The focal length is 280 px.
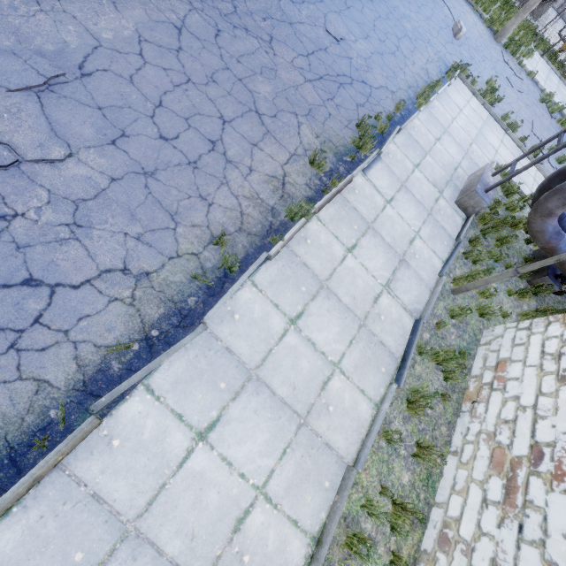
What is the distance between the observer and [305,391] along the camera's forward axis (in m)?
4.19

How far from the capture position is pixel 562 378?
176 inches

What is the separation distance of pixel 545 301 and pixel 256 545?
9693 mm

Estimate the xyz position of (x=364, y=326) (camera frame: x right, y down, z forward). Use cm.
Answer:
(147, 79, 510)

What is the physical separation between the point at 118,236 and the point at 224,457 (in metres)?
3.17

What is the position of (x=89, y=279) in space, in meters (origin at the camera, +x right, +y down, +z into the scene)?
(-2.39, -0.04, 3.50)

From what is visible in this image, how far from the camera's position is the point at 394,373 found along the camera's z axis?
504cm

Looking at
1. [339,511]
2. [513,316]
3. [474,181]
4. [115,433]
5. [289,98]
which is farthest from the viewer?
[474,181]

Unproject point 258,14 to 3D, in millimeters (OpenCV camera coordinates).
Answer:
(-591, -6528, 6883)

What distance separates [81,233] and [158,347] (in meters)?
1.77

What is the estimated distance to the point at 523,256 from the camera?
8.59m

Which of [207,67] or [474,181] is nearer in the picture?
[207,67]

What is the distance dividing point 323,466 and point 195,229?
3903mm

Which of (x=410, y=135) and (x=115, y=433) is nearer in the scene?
(x=115, y=433)

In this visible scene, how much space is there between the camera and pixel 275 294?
454cm

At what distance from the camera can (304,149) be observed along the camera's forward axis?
5984mm

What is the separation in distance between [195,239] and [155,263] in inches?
27.3

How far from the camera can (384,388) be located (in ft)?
15.9

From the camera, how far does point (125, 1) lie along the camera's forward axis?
5.22 m

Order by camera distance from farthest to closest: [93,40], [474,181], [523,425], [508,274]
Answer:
[474,181]
[508,274]
[93,40]
[523,425]

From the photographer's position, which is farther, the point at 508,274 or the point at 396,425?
the point at 508,274

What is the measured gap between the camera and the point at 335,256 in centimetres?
536

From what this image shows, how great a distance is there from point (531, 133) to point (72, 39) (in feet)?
56.1
